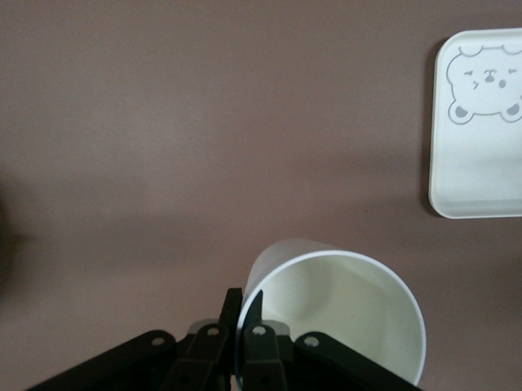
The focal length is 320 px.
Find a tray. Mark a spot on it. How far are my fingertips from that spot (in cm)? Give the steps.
Where the fingertips would meet: pixel (243, 318), depth ≈ 16.4 cm
Tray: pixel (477, 163), depth ≈ 39.1 cm
Ahead = object depth - fingertip depth = 39.1 - 16.4 = 22.7 cm
Right of the fingertips ≈ 27.7 cm
Down from the fingertips ≈ -10.7 cm
Total distance = √(ahead² + right² + down²) = √(22.7² + 27.7² + (-10.7)²) = 37.4 cm
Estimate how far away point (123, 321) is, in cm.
44.2
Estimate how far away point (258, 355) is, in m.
0.10
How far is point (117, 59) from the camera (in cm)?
38.2
